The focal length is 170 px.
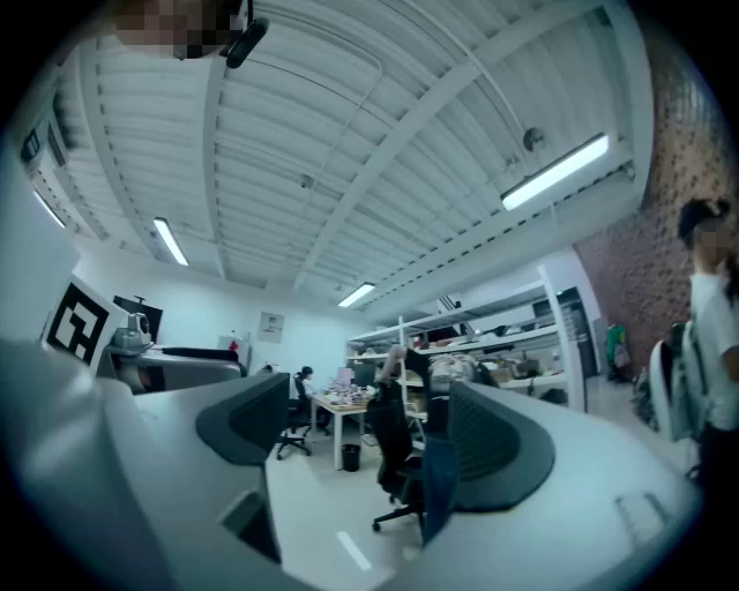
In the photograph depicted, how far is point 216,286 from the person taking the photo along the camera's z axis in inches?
120.82

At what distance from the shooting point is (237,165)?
56.44 inches

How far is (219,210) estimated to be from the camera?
77.51 inches
